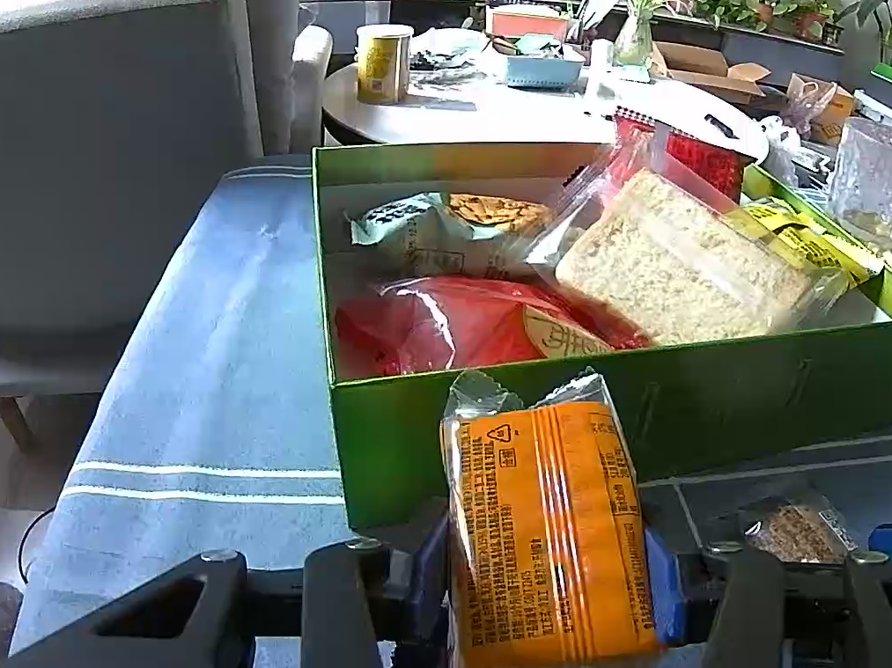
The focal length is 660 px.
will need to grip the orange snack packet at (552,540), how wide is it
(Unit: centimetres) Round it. ~4 cm
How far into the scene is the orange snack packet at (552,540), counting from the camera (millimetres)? ~127 mm
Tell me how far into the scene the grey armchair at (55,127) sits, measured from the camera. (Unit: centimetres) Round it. ~44 cm
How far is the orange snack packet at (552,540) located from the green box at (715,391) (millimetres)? ~135 mm
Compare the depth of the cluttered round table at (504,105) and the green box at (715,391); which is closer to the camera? the green box
